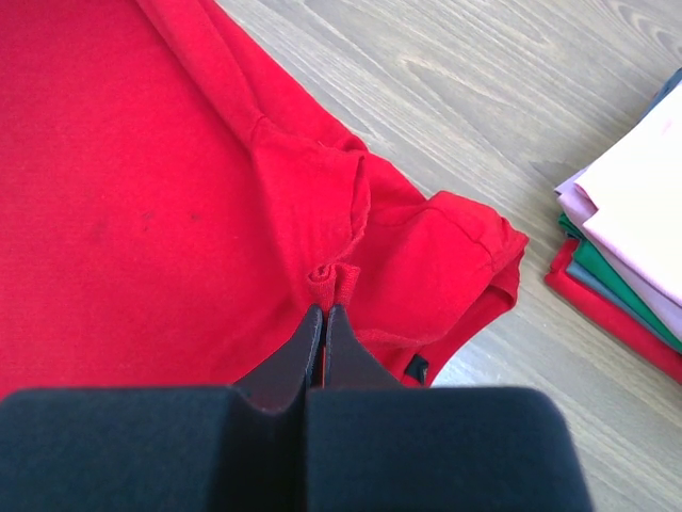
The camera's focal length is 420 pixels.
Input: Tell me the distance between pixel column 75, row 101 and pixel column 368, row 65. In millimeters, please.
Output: 235
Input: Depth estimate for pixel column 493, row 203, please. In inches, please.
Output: 13.1
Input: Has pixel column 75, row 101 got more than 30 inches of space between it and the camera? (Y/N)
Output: N
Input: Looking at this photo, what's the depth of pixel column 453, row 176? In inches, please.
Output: 13.2
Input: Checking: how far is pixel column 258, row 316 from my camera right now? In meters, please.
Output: 0.302
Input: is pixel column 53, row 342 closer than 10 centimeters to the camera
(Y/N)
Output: N
